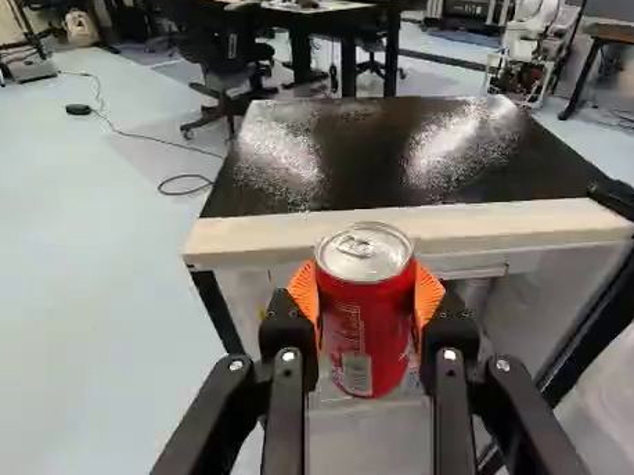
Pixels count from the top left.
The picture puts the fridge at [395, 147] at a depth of 0.44 m.
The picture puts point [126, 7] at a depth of 4.64 m.
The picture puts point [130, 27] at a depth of 4.78 m.
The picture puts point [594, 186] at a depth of 0.32 m.
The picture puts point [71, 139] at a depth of 2.43 m.
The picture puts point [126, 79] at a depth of 3.45 m.
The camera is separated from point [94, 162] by 2.16 m.
